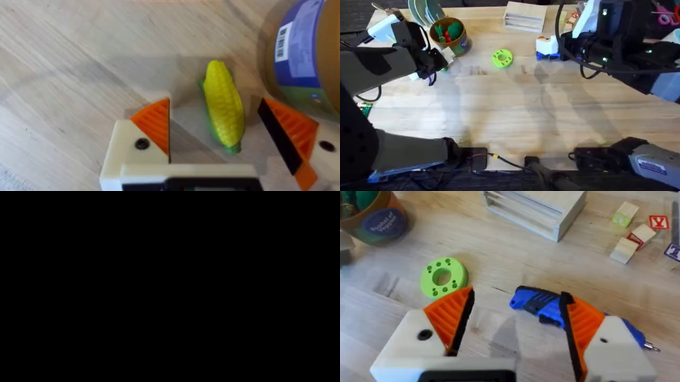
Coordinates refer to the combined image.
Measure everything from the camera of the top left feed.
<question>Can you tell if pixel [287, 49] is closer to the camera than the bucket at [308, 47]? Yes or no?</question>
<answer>No.</answer>
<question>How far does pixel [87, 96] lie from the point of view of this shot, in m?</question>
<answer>About 0.201 meters.</answer>
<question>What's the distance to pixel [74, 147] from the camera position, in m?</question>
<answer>About 0.201 meters.</answer>
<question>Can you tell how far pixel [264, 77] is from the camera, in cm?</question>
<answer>About 21.7 centimeters.</answer>
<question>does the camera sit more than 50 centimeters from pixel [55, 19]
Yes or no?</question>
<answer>No.</answer>
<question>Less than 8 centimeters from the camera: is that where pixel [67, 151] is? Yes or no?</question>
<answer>No.</answer>
